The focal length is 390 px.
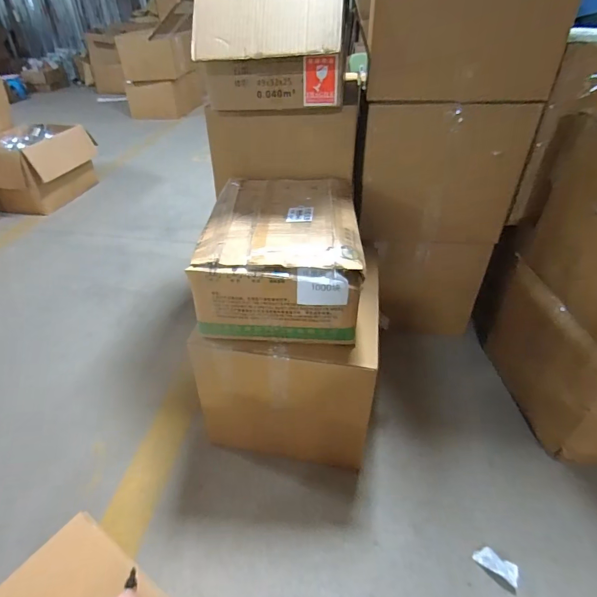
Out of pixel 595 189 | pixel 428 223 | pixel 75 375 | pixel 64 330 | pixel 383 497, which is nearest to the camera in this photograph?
pixel 595 189

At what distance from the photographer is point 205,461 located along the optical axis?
1.095 meters

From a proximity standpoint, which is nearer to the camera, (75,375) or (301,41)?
(301,41)

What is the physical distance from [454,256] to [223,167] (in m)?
0.765

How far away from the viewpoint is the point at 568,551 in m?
0.911

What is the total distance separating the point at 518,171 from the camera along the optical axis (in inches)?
43.81

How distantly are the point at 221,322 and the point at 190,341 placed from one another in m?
0.108

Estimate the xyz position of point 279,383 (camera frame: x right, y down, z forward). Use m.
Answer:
(-0.049, 0.202, 0.918)

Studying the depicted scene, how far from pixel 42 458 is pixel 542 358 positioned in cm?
142.1

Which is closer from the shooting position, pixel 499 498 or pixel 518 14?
pixel 518 14

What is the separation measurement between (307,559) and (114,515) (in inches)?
19.42

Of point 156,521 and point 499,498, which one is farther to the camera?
point 499,498

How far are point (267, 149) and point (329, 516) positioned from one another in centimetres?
102.3

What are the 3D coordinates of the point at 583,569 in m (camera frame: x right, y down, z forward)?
(0.609, 0.585, 0.888)

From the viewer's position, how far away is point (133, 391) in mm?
1424

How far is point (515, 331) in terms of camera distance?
47.16 inches

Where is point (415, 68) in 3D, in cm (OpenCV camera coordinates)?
(28.6, -57.2, 98.3)

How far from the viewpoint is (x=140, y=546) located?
856 mm

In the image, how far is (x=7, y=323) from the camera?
1.561 m

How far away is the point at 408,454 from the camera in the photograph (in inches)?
43.45

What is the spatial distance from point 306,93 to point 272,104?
0.085 m

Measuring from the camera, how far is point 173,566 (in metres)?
0.846

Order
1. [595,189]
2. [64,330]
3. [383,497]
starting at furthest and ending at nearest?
[64,330], [383,497], [595,189]
